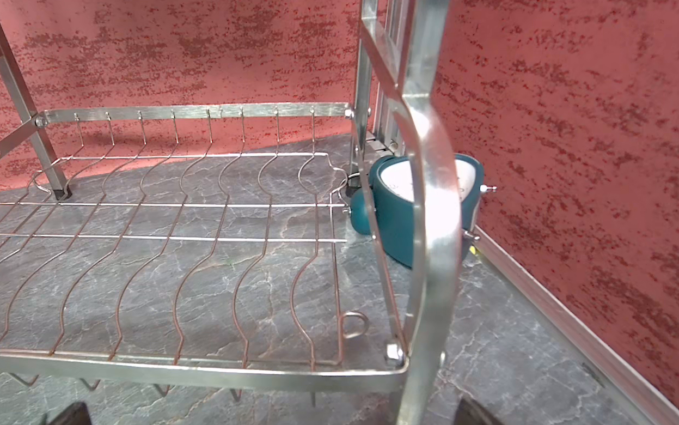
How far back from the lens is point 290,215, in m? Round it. 0.35 m
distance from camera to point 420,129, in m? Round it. 0.15 m
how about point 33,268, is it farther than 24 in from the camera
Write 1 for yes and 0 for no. 0
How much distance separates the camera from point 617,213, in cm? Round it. 30 cm
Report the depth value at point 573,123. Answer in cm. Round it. 32 cm
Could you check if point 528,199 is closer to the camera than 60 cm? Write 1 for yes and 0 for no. 1
